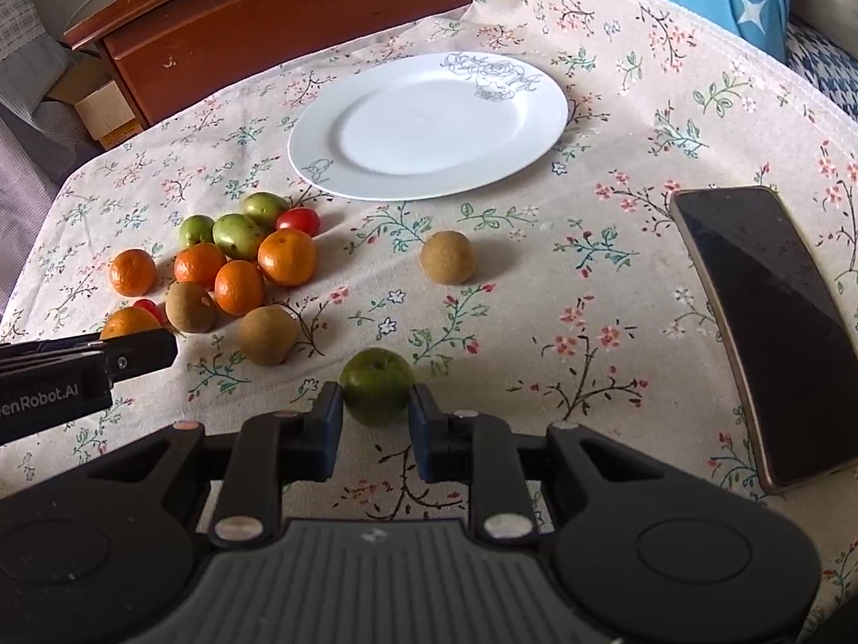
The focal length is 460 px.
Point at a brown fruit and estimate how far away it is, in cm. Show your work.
Pixel: (448, 262)
Edge pixels: (420, 257), (475, 257)
Size in pixels = 475 - 420 = 55 px
Actual size ≈ 2.6 cm
Depth = focal length · actual size / size in pixels = 460 · 2.6 / 55 = 21.7 cm
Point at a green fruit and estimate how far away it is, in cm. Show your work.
Pixel: (377, 378)
Edge pixels: (362, 424), (387, 350)
Size in pixels = √((387 - 362)² + (424 - 350)²) = 78 px
Actual size ≈ 2.6 cm
Depth = focal length · actual size / size in pixels = 460 · 2.6 / 78 = 15.3 cm
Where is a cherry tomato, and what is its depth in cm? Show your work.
Pixel: (305, 220)
Edge pixels: (280, 216), (320, 224)
Size in pixels = √((320 - 280)² + (224 - 216)²) = 41 px
Actual size ≈ 2.5 cm
Depth = focal length · actual size / size in pixels = 460 · 2.5 / 41 = 28.0 cm
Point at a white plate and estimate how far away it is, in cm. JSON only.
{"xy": [438, 123], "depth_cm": 31.8}
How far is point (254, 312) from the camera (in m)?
0.216
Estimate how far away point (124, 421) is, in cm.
22.1
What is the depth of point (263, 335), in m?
0.210
